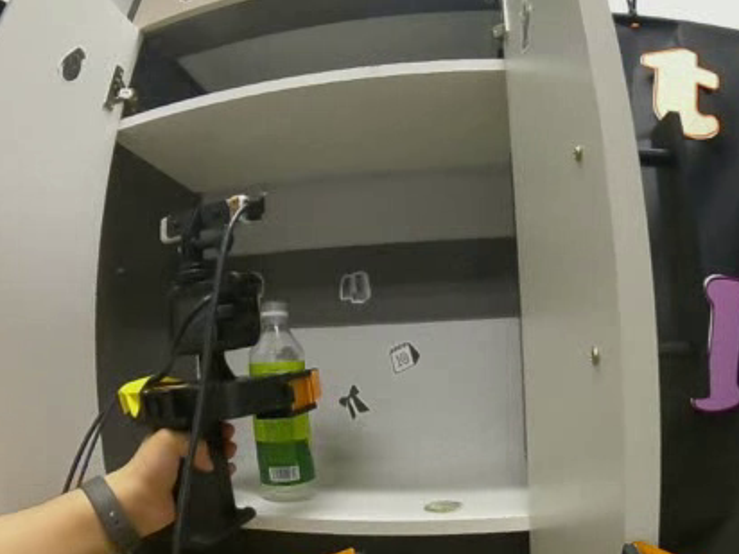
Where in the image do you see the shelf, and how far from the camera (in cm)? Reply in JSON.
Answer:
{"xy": [406, 510], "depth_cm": 45.4}

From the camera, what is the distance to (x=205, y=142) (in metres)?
0.638

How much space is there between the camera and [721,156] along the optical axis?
91.0cm

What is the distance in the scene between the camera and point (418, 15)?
60.1 cm

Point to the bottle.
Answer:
[282,415]

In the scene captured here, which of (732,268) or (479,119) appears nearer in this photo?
(479,119)

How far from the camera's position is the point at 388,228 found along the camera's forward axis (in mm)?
758

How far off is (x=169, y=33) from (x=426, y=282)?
21.74 inches

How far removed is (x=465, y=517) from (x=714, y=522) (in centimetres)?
75.8

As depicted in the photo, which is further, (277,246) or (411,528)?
(277,246)

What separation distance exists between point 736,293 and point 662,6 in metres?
0.820

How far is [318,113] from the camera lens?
57.9cm

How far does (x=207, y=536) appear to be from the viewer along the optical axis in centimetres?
36.6

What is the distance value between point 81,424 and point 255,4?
0.586m

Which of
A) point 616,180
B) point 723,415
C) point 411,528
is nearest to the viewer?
point 616,180

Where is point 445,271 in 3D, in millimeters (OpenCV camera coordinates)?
(102, -9, 731)

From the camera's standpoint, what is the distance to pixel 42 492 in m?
0.427

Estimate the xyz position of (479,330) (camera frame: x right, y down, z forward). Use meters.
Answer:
(0.146, 0.080, 0.709)

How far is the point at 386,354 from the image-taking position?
0.735 m
